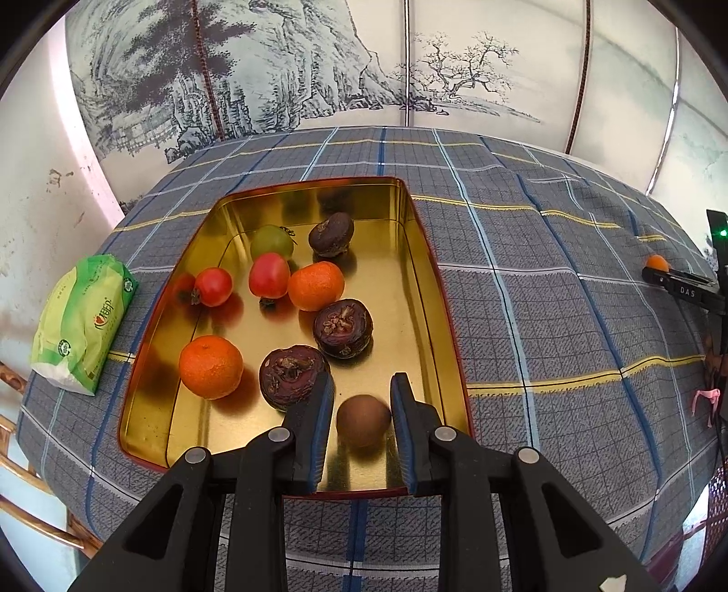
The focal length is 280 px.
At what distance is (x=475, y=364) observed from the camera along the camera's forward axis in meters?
0.17

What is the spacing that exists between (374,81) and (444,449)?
747mm

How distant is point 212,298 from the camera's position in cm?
19.2

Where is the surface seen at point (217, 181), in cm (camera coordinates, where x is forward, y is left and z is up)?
(38.1, 23.8, 21.0)

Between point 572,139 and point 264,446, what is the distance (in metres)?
0.96

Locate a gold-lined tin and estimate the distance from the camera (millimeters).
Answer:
(412, 273), 224 millimeters

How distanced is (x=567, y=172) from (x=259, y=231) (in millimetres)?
571

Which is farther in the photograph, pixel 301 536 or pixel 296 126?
pixel 296 126

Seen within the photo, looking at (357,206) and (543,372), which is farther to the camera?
(357,206)

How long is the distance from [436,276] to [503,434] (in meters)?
0.10

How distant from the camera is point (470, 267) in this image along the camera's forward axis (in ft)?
0.75

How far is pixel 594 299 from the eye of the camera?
0.20m

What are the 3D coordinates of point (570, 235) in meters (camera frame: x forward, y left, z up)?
(0.262, -0.252, 0.089)

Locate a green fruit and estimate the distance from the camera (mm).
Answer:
(271,242), 210 mm

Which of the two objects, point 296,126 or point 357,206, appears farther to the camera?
point 296,126

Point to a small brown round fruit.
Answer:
(363, 419)

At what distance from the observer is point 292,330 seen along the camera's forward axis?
0.20 meters

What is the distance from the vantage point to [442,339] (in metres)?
0.15

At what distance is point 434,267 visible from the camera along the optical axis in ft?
0.53

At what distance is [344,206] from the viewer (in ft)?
0.84
